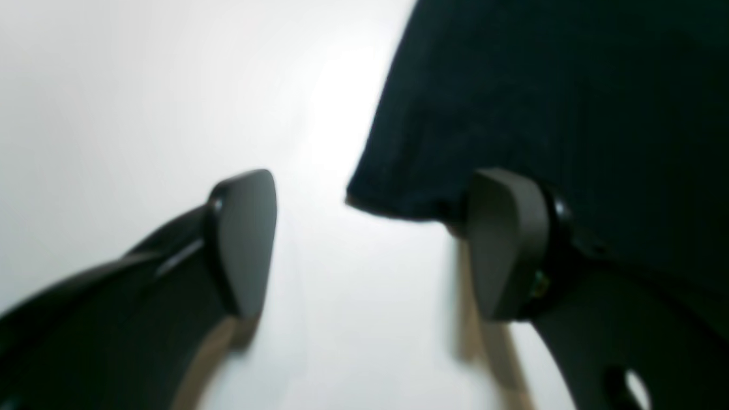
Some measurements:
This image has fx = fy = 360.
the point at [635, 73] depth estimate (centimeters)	14.9
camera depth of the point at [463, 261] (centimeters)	12.0
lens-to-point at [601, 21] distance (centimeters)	15.6
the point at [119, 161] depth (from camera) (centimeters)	13.1
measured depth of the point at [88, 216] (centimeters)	12.4
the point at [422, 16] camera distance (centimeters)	14.9
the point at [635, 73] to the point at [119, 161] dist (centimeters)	21.0
